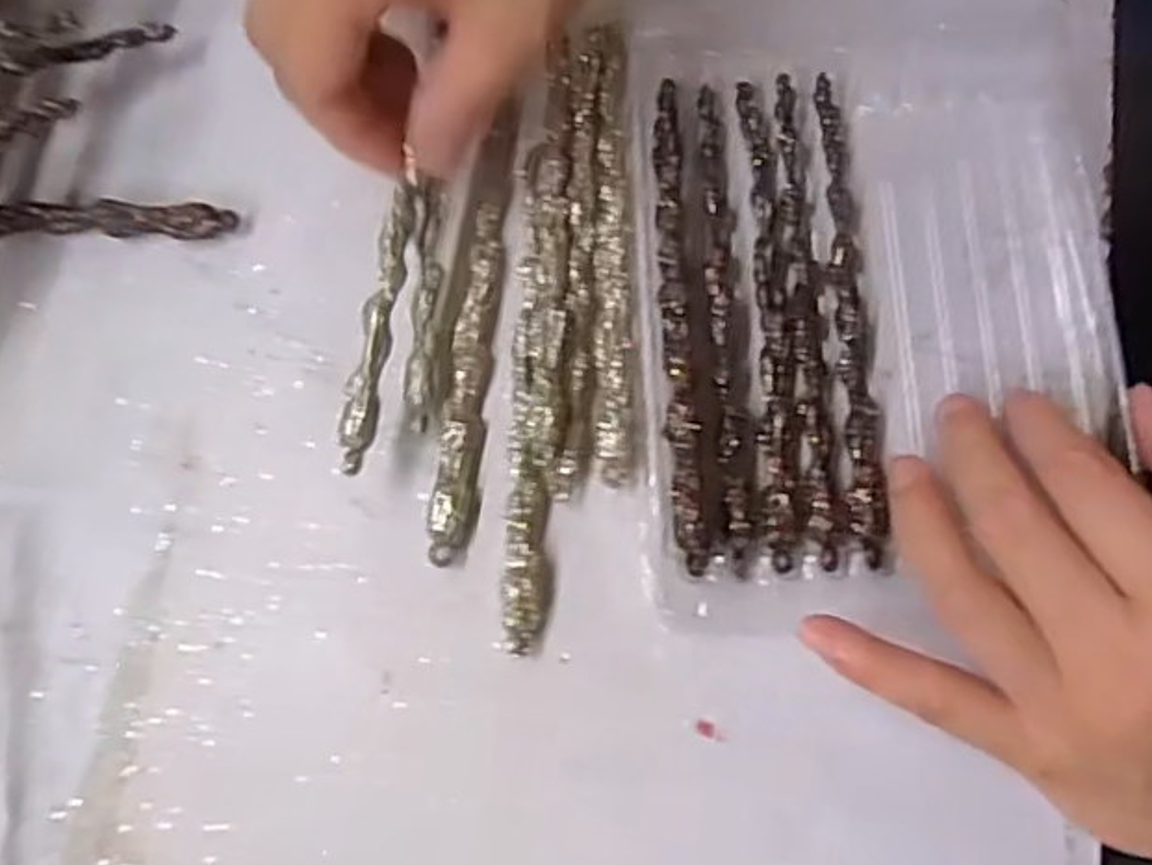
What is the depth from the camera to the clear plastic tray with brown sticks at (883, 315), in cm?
32.5
